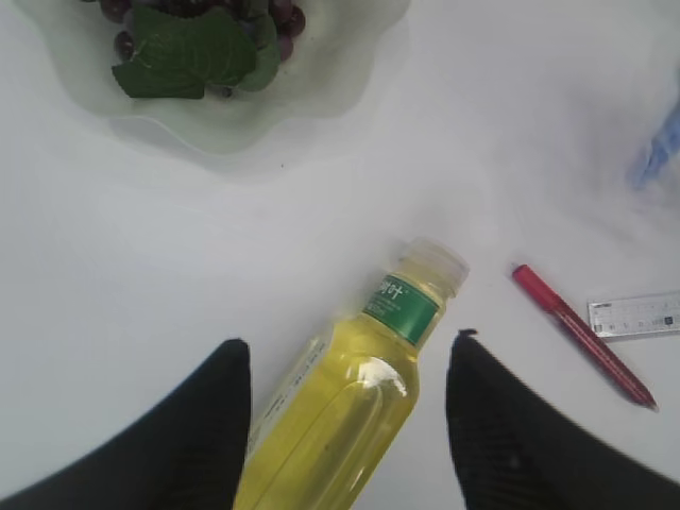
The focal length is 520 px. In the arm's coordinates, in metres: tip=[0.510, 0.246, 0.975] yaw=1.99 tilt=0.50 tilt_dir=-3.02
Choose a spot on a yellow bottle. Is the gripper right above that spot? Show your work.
Yellow bottle: pixel (340, 404)
Where the gripper would land: (291, 322)
Gap right in the image ≈ 0.023 m
Gap up in the image ≈ -0.040 m
Image right, in the arm's axes = (cos(yaw), sin(yaw)) = (cos(1.99), sin(1.99)) = (-0.407, 0.913)
Image up, in the arm's axes = (-sin(yaw), cos(yaw)) = (-0.913, -0.407)
Move = gap right × image right + gap up × image up = 0.023 × (-0.407, 0.913) + (-0.040) × (-0.913, -0.407) = (0.027, 0.037) m
New position = tip + move = (0.510, 0.246) + (0.027, 0.037) = (0.537, 0.283) m
Distance to move = √(0.027² + 0.037²) = 0.046 m
Lined up (within 0.02 m)? 0.046 ≥ 0.02, so no
